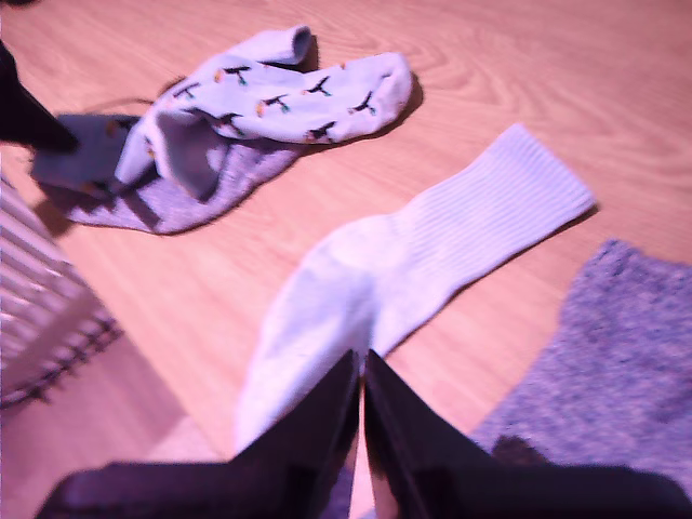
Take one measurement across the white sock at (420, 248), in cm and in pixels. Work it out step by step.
Physical span ≈ 19.9 cm
Endpoints: (250, 371), (551, 155)
Span in pixels = √((551 − 250)² + (371 − 155)²) = 370 px
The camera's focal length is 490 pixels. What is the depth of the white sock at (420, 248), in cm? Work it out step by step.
Distance = focal length × physical span / span in pixels = 490 × 19.9 / 370 = 26.4 cm
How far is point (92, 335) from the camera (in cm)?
132.1
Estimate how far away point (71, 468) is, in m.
1.17
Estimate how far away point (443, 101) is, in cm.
33.8
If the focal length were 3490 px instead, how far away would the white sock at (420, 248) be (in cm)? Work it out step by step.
Distance = focal length × physical span / span in pixels = 3490 × 19.9 / 370 = 187.7 cm
